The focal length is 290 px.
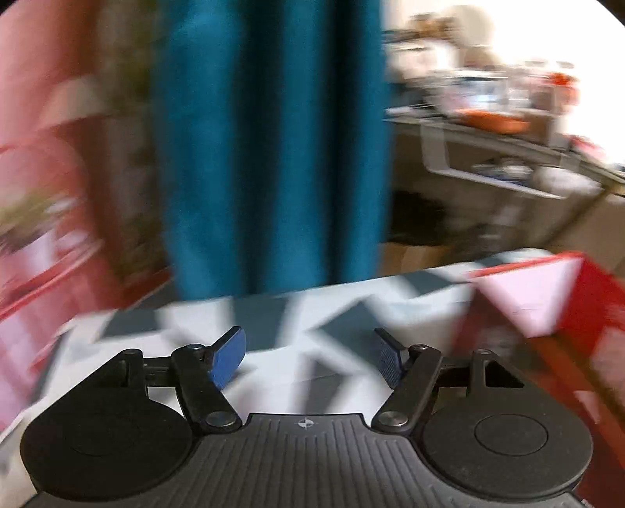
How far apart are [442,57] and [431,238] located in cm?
61.6

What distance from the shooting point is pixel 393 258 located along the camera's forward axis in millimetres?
853

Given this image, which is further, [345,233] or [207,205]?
[345,233]

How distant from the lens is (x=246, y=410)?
0.25 meters

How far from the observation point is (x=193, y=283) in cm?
40.5

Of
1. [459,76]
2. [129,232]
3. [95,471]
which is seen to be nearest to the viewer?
[95,471]

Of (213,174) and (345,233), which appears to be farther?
(345,233)

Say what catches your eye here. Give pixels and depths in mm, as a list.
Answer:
- table [273, 352]: 323 mm
- box [547, 304]: 271 mm

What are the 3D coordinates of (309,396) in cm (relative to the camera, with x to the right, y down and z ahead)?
(0.3, 12.9, 26.8)

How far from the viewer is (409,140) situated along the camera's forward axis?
1029 mm

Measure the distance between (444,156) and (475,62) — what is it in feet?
1.89

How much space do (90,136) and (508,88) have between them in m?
1.29

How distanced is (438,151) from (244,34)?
1.565ft

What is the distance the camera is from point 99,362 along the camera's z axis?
28.2 centimetres

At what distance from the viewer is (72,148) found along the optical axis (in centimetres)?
54.3

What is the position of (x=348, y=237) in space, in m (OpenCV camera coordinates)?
(0.067, -0.045, 0.466)

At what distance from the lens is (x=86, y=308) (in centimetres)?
67.2

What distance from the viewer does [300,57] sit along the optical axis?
0.27 metres
